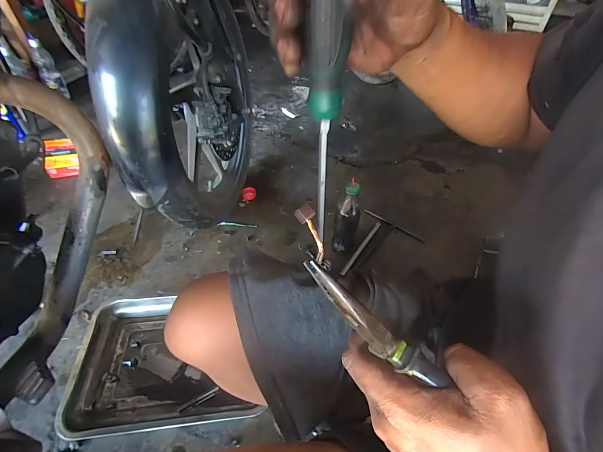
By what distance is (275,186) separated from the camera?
1023mm

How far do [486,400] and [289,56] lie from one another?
0.218 meters

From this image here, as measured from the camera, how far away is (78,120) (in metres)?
0.386

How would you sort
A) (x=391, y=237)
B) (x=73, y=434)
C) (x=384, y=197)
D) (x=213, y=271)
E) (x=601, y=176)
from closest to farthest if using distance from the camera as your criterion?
(x=601, y=176), (x=73, y=434), (x=213, y=271), (x=391, y=237), (x=384, y=197)

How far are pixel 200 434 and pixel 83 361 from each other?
0.843 feet

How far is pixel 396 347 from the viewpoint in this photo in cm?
18.7

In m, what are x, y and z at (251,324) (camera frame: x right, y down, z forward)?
(-0.051, 0.101, 0.335)

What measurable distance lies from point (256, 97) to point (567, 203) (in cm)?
144.6

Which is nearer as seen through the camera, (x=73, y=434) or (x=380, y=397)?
(x=380, y=397)

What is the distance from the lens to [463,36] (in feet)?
0.868

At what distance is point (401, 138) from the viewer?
51.16 inches

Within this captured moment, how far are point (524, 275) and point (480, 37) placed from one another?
0.208 metres

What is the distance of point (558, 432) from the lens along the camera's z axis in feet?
0.620

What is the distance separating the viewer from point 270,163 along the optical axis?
1.124m

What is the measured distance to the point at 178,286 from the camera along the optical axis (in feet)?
2.481

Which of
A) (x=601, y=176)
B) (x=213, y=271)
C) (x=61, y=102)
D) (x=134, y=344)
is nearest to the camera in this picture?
(x=601, y=176)

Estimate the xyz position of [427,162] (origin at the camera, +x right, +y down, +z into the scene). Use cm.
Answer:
(45.5, -22.8, 115.7)

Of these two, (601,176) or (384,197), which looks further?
(384,197)

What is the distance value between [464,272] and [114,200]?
99.7cm

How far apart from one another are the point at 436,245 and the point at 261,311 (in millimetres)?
667

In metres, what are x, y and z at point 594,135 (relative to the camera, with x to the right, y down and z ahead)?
(0.178, -0.055, 0.193)

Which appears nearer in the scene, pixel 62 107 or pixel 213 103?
pixel 62 107

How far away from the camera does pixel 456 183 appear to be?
106.6cm
